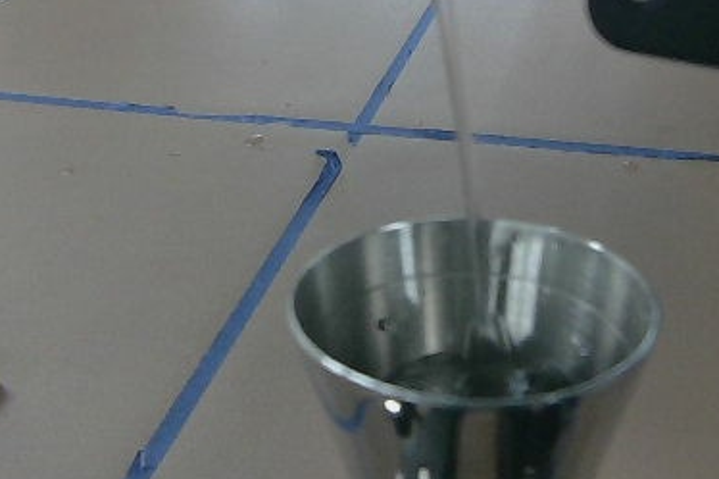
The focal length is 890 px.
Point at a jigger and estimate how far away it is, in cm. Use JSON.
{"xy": [475, 351], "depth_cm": 21.4}
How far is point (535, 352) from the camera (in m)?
0.212
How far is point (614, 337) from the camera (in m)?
0.201
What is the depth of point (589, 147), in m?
0.526
